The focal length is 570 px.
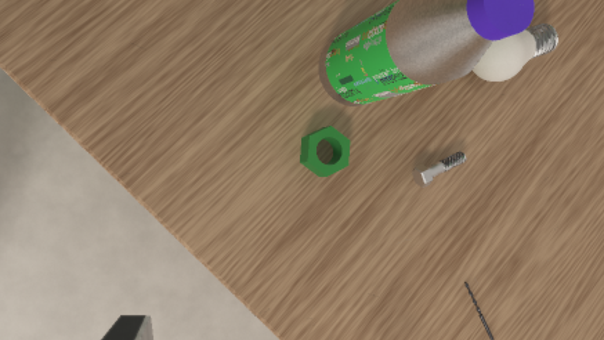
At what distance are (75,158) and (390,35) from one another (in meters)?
0.770

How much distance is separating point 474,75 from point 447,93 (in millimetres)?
32

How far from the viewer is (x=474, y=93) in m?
0.472

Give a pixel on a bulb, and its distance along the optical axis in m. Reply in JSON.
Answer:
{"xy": [516, 53], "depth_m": 0.431}

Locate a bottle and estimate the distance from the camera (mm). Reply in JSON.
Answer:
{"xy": [423, 39], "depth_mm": 298}

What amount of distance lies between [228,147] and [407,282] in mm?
177

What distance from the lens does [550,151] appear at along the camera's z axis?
498 millimetres

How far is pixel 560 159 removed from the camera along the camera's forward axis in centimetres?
50.2

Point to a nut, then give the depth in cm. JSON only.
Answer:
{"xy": [336, 144], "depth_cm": 41.6}

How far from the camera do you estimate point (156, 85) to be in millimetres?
383

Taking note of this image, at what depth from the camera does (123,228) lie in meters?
0.980

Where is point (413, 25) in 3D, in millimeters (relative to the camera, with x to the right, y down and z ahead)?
(60, -78, 301)

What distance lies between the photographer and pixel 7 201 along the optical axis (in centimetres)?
92.1

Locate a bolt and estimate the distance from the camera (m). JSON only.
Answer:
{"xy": [437, 169], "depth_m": 0.443}

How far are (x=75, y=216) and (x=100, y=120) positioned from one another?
0.643 m

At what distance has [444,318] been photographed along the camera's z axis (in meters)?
0.457

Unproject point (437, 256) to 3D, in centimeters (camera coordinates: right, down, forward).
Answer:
(10.9, 7.0, 45.6)

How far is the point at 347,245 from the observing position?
1.409 ft
